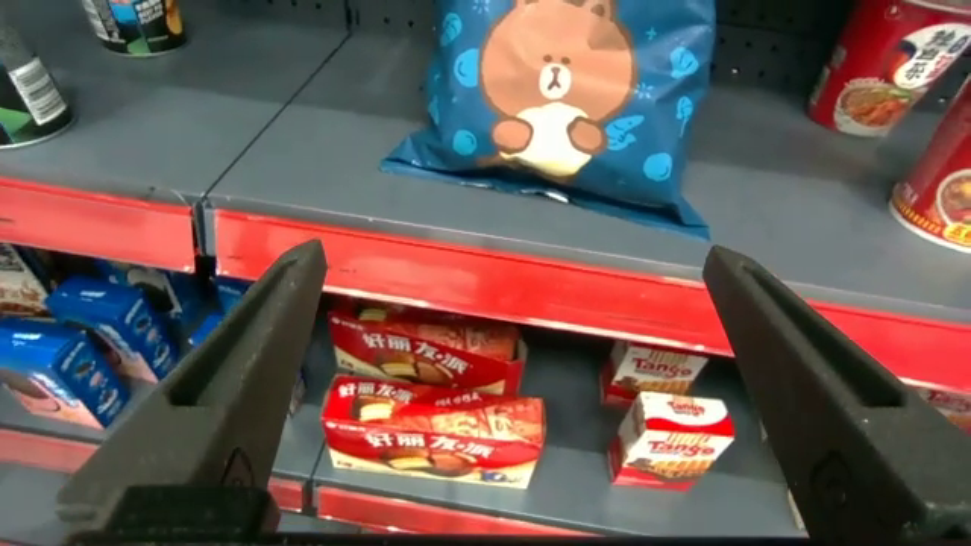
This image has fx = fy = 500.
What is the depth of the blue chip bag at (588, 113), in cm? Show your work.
Physical size ≈ 16.0 cm
Edges: (429, 107), (693, 117)
Apparent size = √((693 − 429)² + (117 − 107)²) = 264 px
Distance = focal length × physical size ÷ apparent size = 500 × 16.0 ÷ 264 = 30.3 cm
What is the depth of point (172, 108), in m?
0.37
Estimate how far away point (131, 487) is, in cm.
6.0
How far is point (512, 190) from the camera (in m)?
0.33
